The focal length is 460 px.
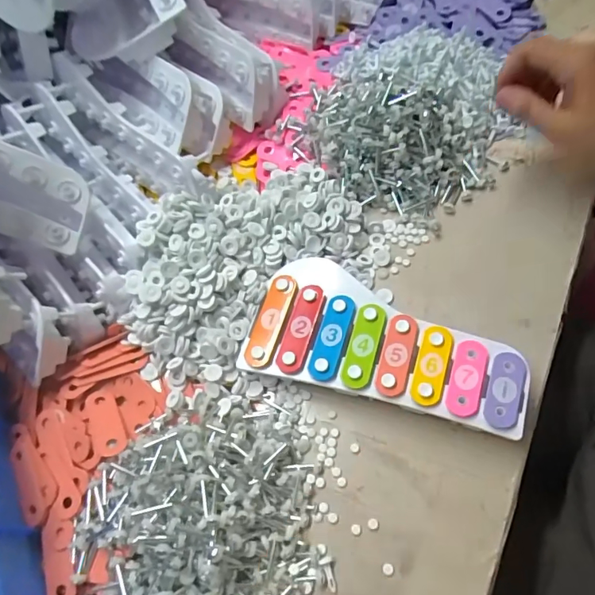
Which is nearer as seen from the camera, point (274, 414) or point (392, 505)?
point (392, 505)

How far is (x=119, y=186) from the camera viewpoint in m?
0.45

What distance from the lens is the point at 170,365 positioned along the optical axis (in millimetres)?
401

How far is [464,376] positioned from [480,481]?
3.21 inches

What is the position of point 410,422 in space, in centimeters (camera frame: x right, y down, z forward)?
(9.4, 10.4, 37.5)

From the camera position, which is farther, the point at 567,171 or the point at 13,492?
the point at 567,171

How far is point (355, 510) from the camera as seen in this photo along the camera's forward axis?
345mm

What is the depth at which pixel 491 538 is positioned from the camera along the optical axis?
12.57 inches

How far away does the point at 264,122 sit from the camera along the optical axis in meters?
0.53

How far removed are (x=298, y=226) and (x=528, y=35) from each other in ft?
1.29

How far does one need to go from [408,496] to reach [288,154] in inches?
14.05

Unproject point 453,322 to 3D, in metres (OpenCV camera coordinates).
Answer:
(0.141, 0.024, 0.411)

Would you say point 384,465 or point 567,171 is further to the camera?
point 567,171

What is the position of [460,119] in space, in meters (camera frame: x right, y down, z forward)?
(0.167, -0.180, 0.483)

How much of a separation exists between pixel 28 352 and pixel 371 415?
29.4 cm

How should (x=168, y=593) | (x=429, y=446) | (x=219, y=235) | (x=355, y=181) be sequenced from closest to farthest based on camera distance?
(x=168, y=593), (x=429, y=446), (x=219, y=235), (x=355, y=181)

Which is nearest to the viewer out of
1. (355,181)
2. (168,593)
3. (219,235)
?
(168,593)

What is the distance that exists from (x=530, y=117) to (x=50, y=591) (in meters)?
0.53

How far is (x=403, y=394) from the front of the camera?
349mm

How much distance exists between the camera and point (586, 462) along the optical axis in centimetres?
39.5

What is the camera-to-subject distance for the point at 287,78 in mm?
564

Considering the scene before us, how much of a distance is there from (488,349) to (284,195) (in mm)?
229

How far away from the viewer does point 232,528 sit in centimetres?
32.5
